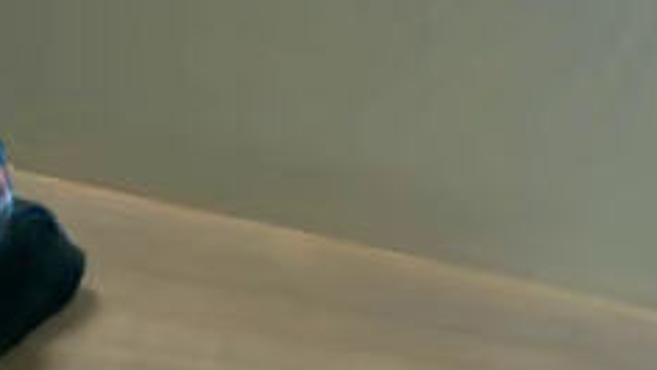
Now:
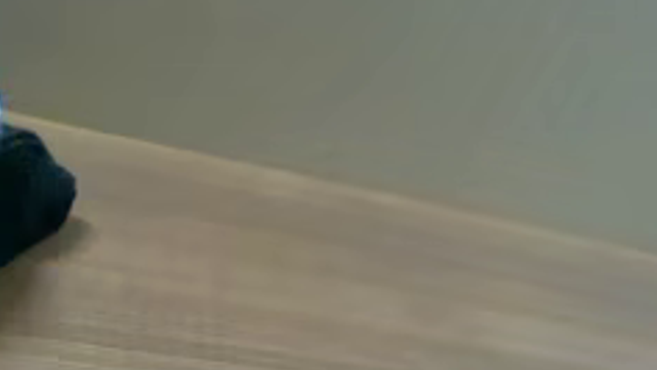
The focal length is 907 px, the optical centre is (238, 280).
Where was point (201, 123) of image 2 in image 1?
[212, 182]
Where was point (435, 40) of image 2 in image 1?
[447, 104]
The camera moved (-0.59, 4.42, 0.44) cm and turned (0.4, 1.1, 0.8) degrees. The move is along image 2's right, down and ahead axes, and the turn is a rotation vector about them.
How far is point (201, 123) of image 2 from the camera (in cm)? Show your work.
In image 1: (212, 182)
Lens distortion: small
With the camera's turn undone = (212, 182) rotated by (-0.4, -1.1, -0.8) degrees = (193, 189)
Parallax in y = 189 - 123 = 66 px
Pixels from centre = 189 - 280 = -91 px
Depth = (focal length * move down - pixels from centre * move ahead) / parallax = (907 * 4.42 - (-91) * 0.44) / 66 = (4008.94 - (-40.04)) / 66 = 4048.98 / 66 = 61.3 cm
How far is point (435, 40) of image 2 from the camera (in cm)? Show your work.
In image 1: (447, 104)
Lens distortion: small
With the camera's turn undone = (447, 104) rotated by (-0.4, -1.1, -0.8) degrees = (426, 109)
Parallax in y = 109 - 40 = 69 px
Pixels from centre = 109 - 280 = -171 px
Depth = (focal length * move down - pixels from centre * move ahead) / parallax = (907 * 4.42 - (-171) * 0.44) / 69 = (4008.94 - (-75.24)) / 69 = 4084.18 / 69 = 59.2 cm
